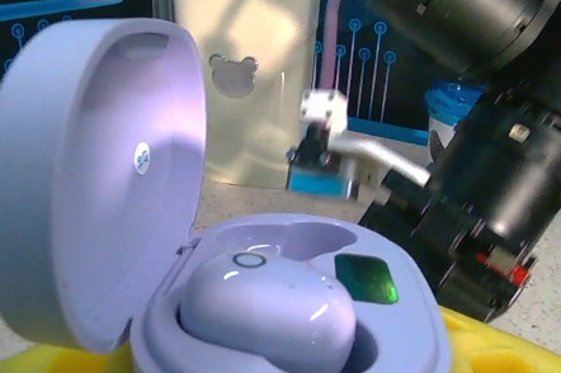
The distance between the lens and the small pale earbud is 5.3 cm.
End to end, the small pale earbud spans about 2.0 cm.
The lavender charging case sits 6.6 cm from the camera.
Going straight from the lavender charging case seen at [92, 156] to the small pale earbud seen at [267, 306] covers 3.1 cm.
